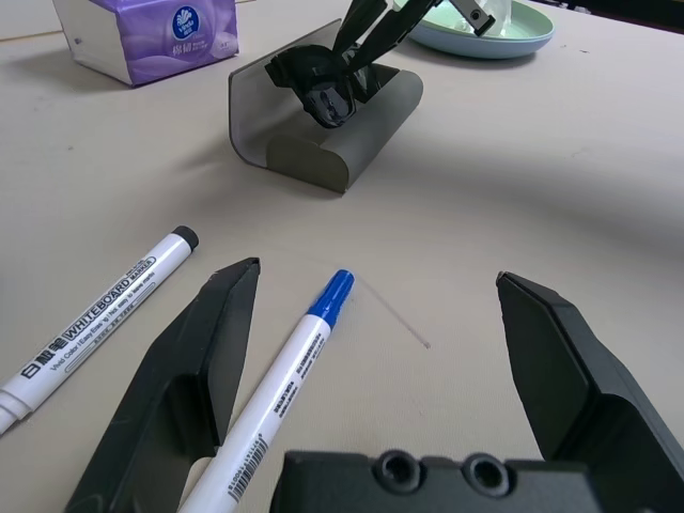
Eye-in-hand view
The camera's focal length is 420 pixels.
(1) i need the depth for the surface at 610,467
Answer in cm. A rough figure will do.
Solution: 8 centimetres
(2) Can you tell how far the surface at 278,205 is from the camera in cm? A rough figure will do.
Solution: 25 centimetres
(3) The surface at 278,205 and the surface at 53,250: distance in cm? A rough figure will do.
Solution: 12 centimetres
